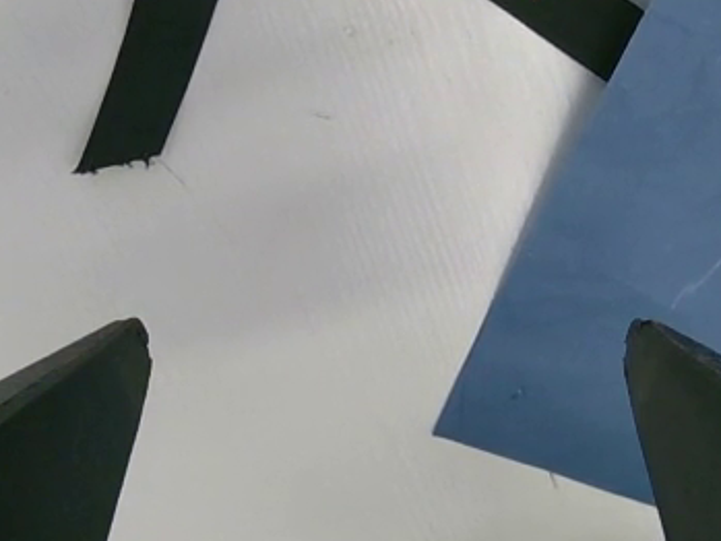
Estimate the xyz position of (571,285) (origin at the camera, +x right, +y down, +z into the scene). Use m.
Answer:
(0.079, 0.005, 0.291)

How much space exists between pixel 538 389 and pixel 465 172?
9.2cm

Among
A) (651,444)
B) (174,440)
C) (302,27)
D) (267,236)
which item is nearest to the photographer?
(651,444)

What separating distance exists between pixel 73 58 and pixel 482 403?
0.645ft

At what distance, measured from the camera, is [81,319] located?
0.316 meters

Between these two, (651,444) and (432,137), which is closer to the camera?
(651,444)

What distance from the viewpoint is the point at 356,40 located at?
265 millimetres

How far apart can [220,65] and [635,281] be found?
6.53 inches

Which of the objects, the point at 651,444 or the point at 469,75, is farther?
the point at 469,75

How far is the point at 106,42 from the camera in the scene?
0.894 ft

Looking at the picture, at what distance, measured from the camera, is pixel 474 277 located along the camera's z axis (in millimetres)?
296

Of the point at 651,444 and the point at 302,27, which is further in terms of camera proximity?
the point at 302,27

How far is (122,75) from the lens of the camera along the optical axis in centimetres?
27.5

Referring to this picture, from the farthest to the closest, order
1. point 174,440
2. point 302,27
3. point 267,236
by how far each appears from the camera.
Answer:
point 174,440
point 267,236
point 302,27

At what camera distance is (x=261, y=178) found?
11.32 inches

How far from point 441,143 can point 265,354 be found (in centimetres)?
10.8

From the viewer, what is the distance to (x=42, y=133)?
0.287 m

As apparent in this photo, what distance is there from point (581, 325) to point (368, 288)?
8.1 cm

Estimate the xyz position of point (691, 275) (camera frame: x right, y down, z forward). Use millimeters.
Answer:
(121, 1, 283)

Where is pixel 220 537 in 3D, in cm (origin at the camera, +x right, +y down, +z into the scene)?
(-5.9, 11.5, 35.4)

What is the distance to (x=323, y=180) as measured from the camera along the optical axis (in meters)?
0.286

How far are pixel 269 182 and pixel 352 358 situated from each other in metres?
0.076

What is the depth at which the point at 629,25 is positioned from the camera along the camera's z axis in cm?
25.4
